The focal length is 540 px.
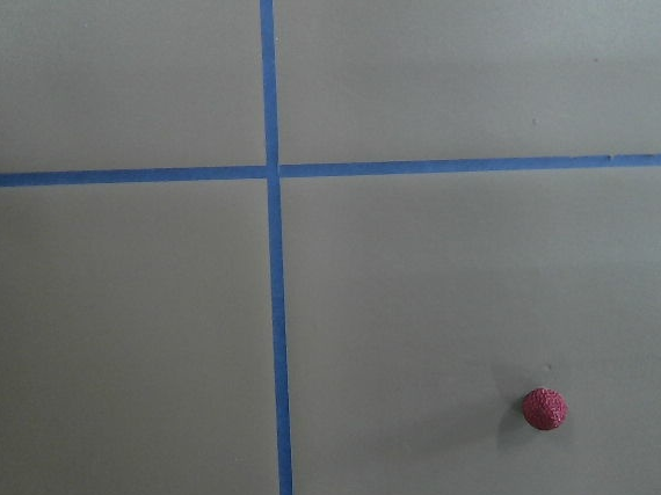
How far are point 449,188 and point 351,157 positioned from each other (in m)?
0.079

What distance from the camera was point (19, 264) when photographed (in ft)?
1.281

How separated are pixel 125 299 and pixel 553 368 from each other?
1.075 ft

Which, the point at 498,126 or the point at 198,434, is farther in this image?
the point at 498,126

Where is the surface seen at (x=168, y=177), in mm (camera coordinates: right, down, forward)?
(-120, -52, 401)

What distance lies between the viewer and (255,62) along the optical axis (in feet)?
1.343

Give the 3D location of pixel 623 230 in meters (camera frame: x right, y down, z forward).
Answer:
(0.230, -0.014, 0.425)

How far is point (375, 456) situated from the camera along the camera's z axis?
1.322ft

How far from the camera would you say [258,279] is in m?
0.402

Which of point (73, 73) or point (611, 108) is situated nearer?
point (73, 73)

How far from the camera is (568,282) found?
420 mm

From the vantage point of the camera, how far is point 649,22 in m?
0.434

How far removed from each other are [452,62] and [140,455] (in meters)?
0.377

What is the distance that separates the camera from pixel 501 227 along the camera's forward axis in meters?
0.418

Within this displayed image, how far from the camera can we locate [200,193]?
0.402 metres

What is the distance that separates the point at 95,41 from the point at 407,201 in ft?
0.859

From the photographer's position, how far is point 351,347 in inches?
15.96

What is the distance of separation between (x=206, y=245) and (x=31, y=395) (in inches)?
6.52

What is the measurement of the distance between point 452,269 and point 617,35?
0.757 ft

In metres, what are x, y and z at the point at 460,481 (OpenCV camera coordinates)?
(0.099, 0.177, 0.407)
